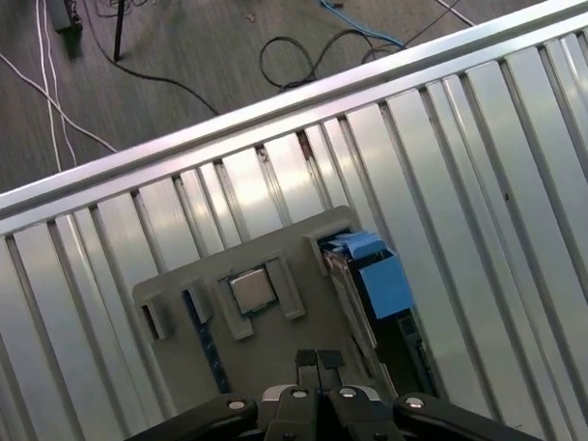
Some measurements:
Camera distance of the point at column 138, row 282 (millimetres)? From the lens, the point at column 138, row 282 is about 343 millimetres away.
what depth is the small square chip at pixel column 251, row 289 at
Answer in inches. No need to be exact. The distance between the lens and the small square chip at pixel column 251, row 289 is 13 inches.
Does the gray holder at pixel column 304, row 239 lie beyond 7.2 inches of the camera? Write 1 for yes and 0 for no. 1
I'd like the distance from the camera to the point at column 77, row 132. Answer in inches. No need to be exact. Seen from the camera, the point at column 77, row 132 lies at a depth of 47 inches.
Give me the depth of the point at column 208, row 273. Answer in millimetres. The estimated depth of the point at column 208, row 273 from the camera is 334 millimetres.
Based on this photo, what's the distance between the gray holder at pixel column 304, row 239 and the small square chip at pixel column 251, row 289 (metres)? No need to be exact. The direct distance between the gray holder at pixel column 304, row 239 and the small square chip at pixel column 251, row 289 works out to 0.06 metres.
